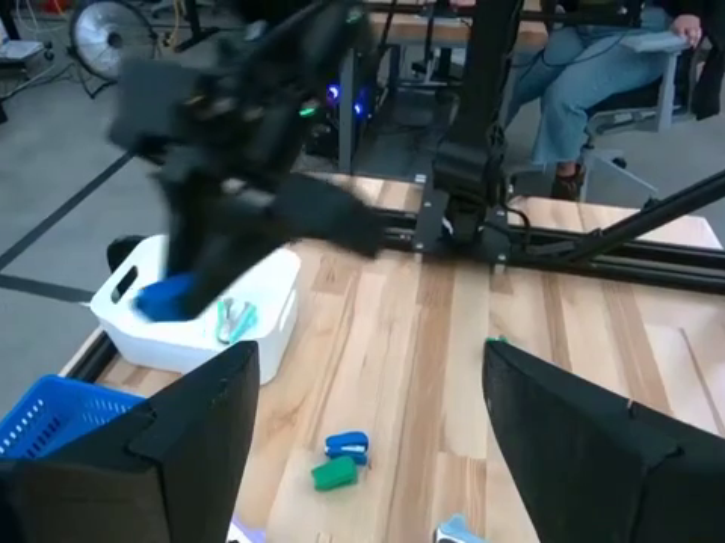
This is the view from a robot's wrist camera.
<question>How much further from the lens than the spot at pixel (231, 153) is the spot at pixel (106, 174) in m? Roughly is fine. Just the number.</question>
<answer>2.28</answer>
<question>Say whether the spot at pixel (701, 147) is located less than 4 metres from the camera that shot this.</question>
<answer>yes</answer>
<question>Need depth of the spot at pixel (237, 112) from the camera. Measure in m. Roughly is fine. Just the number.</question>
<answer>0.24</answer>
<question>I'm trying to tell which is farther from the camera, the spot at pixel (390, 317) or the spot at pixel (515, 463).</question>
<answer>spot at pixel (390, 317)</answer>
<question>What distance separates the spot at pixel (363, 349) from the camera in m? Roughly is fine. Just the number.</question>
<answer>0.55</answer>
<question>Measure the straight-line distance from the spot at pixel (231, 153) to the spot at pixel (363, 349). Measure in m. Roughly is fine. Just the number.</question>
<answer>0.34</answer>
